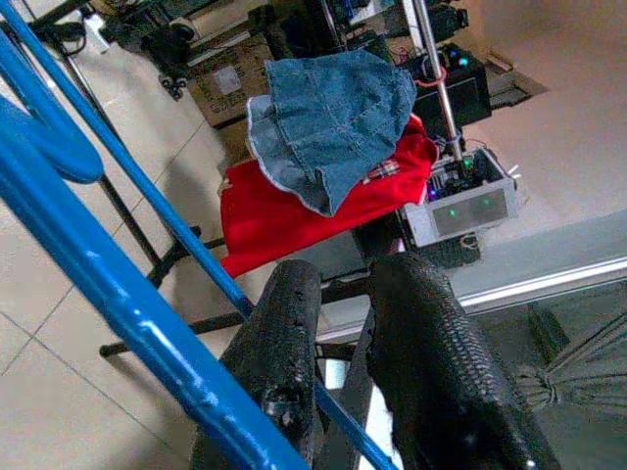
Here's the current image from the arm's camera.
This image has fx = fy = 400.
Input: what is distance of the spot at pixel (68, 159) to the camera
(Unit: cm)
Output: 7.2
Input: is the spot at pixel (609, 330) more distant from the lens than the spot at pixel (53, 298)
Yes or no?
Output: Yes
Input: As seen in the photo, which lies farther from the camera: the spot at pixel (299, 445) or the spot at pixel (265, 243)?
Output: spot at pixel (265, 243)
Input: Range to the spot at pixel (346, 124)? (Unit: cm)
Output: 89.5
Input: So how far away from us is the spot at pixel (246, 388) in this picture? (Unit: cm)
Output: 6.1
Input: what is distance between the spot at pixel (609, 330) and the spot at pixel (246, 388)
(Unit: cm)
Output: 172.1
